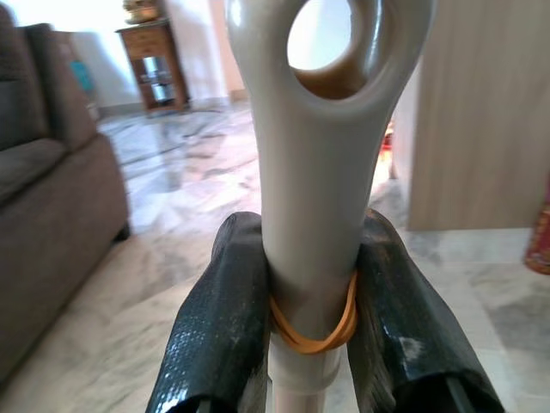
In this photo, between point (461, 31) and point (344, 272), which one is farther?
point (461, 31)

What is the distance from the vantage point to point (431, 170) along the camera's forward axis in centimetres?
114.2

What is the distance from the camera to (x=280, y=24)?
72 mm

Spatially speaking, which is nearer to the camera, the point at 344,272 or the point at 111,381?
the point at 344,272

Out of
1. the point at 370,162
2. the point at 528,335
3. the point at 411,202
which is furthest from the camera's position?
the point at 411,202

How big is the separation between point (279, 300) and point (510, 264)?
1256 mm

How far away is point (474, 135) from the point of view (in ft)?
3.462

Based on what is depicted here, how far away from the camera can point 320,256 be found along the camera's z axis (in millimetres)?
67

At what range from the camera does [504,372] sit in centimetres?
85.8

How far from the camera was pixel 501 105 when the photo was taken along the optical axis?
0.996 meters

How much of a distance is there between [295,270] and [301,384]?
4.6 centimetres

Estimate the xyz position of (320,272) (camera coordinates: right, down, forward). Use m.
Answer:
(0.008, 0.013, 0.069)

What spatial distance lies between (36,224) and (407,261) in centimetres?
114.8

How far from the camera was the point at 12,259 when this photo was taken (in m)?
0.906

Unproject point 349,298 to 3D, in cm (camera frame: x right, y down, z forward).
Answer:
(1.5, 1.9, 7.3)

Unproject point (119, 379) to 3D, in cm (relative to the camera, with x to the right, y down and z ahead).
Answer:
(-43.9, 48.2, 96.9)

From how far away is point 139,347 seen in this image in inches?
41.19

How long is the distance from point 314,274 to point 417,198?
1.236 meters

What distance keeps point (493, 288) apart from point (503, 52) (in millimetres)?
656

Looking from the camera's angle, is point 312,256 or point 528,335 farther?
point 528,335

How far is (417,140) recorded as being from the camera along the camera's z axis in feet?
3.598

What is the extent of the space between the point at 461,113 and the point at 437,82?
0.393 feet

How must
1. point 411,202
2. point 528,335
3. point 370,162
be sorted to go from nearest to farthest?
point 370,162 < point 528,335 < point 411,202
